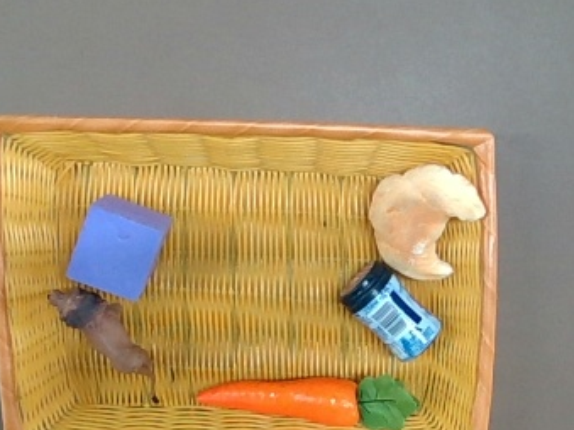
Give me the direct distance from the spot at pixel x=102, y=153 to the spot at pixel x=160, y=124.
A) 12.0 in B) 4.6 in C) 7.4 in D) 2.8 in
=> D) 2.8 in
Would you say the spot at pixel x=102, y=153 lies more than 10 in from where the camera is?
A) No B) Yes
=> B) Yes
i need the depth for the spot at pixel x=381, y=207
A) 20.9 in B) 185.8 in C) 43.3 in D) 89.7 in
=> A) 20.9 in
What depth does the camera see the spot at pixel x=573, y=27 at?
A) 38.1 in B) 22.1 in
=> B) 22.1 in
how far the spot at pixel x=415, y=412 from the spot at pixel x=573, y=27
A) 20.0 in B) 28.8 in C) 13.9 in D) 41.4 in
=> C) 13.9 in
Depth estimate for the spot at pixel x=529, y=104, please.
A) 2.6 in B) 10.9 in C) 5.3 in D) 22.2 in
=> D) 22.2 in
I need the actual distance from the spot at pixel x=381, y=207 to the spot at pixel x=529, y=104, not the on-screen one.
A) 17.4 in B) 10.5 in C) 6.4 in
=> C) 6.4 in
